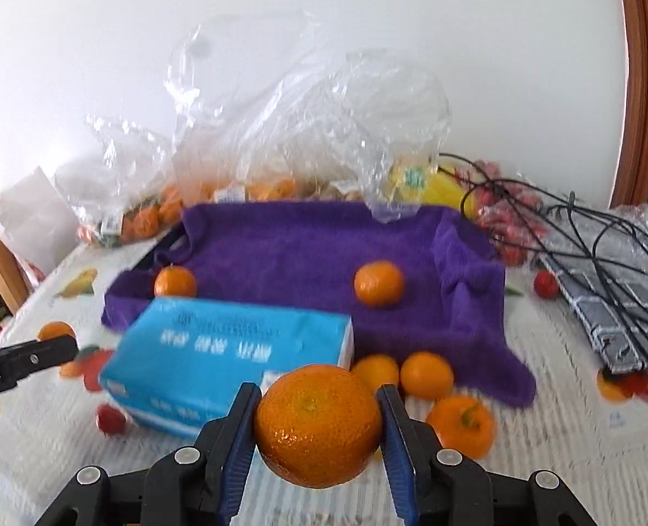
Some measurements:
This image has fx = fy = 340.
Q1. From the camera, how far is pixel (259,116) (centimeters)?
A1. It's 35.7 centimeters away.

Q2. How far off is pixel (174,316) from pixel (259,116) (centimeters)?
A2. Best guess: 25.4 centimeters.

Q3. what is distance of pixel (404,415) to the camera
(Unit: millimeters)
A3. Roughly 88 millimeters from the viewpoint.

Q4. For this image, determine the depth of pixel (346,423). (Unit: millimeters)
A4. Looks like 87 millimeters.

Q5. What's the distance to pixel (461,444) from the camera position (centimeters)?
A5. Maybe 15.0 centimeters.

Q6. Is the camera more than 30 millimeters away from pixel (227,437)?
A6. Yes

